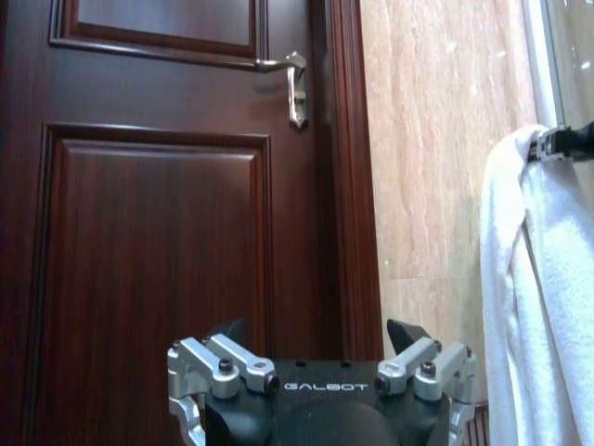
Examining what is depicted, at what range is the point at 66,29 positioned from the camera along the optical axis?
62.8cm

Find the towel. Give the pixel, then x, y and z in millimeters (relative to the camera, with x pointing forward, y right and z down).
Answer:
(538, 297), at (490, 390, 89)

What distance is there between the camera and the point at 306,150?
2.372 feet

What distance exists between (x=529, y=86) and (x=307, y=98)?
1.943ft

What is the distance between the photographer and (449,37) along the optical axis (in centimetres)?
75.3

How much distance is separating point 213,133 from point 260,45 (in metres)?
0.208

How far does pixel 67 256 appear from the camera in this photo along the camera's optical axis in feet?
1.867

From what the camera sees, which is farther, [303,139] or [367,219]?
[303,139]

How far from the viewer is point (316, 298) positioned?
0.678 metres

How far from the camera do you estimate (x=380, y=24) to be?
0.711 m

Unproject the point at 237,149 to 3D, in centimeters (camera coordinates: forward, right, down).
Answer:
(68.4, -14.7, -13.1)

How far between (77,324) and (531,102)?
111.6 centimetres

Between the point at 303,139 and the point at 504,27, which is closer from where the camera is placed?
the point at 303,139

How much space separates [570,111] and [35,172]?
3.949ft

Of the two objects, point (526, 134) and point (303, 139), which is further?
point (303, 139)

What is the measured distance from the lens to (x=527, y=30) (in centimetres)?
81.1

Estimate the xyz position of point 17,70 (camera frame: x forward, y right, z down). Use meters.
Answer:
(0.594, -0.564, -0.231)

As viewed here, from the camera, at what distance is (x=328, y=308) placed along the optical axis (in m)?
0.651
